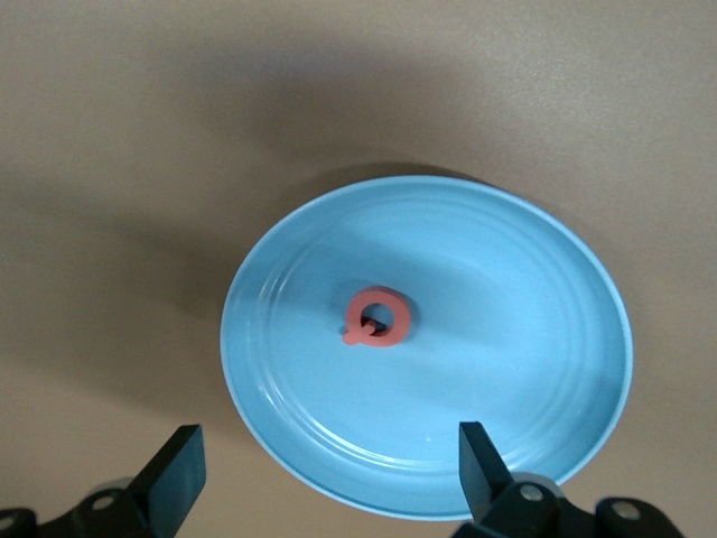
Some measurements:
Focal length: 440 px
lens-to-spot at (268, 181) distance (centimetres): 20.9
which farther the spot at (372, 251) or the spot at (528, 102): spot at (372, 251)
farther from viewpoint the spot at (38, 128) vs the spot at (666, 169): spot at (38, 128)
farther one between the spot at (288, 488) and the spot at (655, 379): spot at (288, 488)
